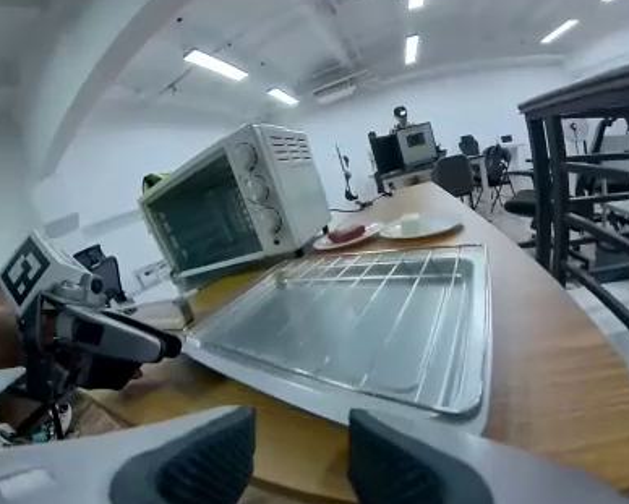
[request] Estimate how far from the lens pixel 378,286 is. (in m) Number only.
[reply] 0.278
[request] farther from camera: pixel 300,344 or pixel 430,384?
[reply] pixel 300,344
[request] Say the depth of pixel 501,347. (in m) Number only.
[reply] 0.138
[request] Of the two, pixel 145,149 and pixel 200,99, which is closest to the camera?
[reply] pixel 145,149
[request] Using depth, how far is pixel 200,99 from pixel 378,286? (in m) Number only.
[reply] 5.152
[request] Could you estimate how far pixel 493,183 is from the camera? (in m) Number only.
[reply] 2.572
